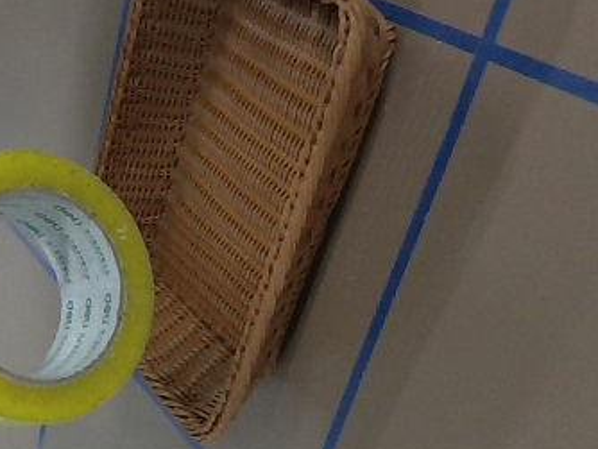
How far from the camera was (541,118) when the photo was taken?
1.503 feet

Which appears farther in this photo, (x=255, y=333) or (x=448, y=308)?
(x=255, y=333)

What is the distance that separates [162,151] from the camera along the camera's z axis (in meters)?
0.70

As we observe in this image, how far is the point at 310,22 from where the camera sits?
574mm

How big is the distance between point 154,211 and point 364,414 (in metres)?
0.28

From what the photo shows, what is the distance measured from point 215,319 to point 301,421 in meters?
0.12

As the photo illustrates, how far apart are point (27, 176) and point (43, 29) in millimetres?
637

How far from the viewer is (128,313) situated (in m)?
0.36

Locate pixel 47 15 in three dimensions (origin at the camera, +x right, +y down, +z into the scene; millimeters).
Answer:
(-276, -230, 901)

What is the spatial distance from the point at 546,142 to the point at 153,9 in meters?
0.33

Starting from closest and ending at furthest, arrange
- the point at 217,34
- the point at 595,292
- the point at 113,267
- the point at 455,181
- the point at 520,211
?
the point at 113,267, the point at 595,292, the point at 520,211, the point at 455,181, the point at 217,34

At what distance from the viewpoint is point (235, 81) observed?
643mm

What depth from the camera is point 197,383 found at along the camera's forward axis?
2.104 ft

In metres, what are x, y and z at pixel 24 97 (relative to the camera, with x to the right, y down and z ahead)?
(-0.324, -0.150, 0.960)

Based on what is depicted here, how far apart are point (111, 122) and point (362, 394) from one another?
30.2 centimetres

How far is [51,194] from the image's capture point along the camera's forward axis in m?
0.34

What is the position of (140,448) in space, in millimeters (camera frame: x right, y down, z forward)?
(-155, 219, 790)

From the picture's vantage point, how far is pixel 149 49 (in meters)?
0.65

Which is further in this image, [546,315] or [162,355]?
[162,355]

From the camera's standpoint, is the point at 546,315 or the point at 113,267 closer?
the point at 113,267

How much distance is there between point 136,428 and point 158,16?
15.56 inches

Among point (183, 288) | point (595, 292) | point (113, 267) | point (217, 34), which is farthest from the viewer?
point (183, 288)

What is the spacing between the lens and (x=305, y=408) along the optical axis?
60.9 centimetres
